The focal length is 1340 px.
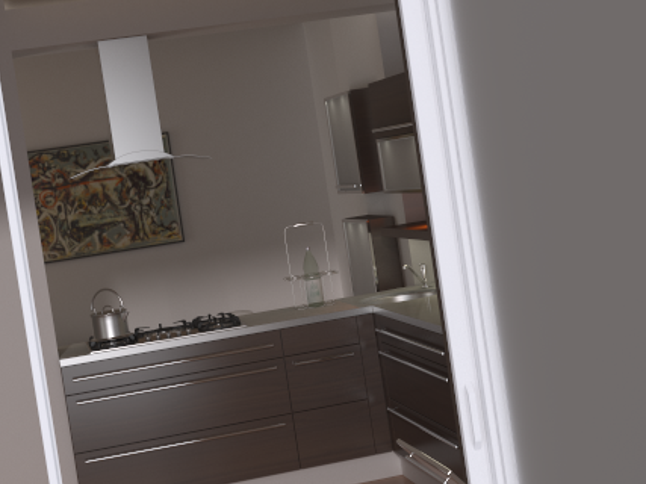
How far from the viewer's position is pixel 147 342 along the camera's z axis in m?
6.65

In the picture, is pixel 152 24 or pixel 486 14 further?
pixel 152 24

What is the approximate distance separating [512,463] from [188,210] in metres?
6.41

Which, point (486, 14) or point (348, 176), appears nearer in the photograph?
point (486, 14)

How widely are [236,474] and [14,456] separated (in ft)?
3.60

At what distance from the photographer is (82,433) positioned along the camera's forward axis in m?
6.56

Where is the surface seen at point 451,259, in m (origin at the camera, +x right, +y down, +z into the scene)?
(0.33, 0.04, 3.47)

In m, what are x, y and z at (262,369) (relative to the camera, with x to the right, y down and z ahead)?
(-0.30, 0.64, 6.72)

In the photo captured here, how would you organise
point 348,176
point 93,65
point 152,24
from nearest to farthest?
point 152,24
point 348,176
point 93,65

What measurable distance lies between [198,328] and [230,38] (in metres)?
3.46

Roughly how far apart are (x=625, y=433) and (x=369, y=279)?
14.2 feet

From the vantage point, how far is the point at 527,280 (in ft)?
11.4

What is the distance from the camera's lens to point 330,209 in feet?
32.5

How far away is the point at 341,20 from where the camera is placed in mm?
8161

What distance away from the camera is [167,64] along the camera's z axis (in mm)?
9600

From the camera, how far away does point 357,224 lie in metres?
7.91

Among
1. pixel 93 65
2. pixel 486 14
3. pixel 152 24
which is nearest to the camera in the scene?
pixel 486 14

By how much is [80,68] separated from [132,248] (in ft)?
4.36

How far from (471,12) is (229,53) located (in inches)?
253

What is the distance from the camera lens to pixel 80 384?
6.55 m

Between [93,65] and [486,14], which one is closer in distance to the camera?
[486,14]

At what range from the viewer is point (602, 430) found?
11.6 ft

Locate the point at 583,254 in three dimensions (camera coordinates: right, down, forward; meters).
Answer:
(0.68, 0.03, 3.50)
